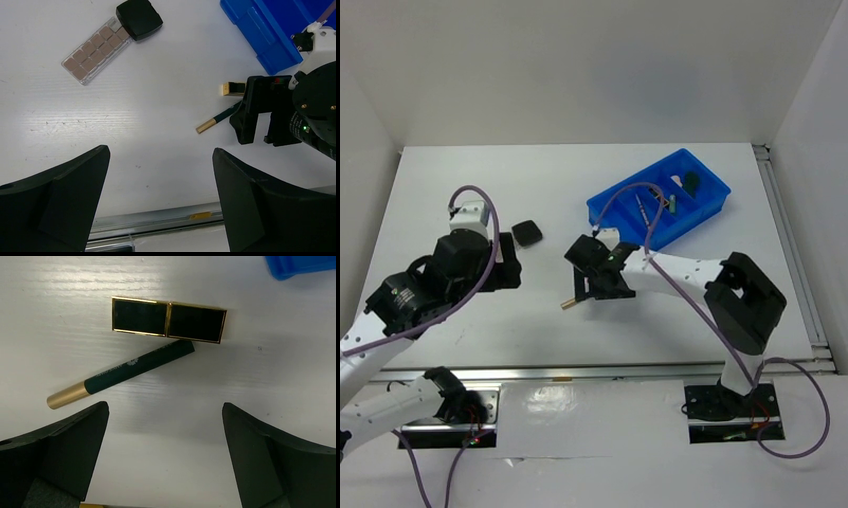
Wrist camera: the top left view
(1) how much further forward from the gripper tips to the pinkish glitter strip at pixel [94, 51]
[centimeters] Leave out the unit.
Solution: 24.7
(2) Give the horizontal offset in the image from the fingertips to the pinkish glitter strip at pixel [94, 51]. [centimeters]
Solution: 12.4 to the left
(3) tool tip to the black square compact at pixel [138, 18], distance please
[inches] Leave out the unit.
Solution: 11.8
